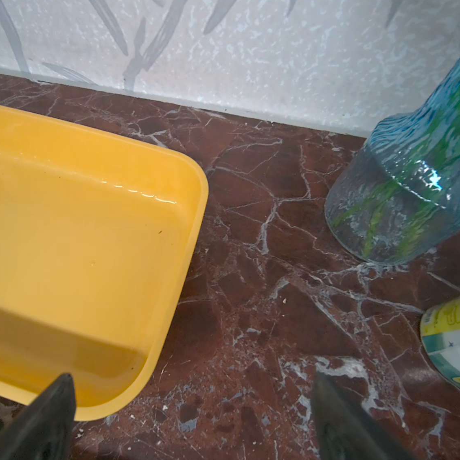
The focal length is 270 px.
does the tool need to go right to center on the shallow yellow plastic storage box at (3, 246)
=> nope
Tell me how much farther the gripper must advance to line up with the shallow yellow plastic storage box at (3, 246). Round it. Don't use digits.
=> twenty-two centimetres
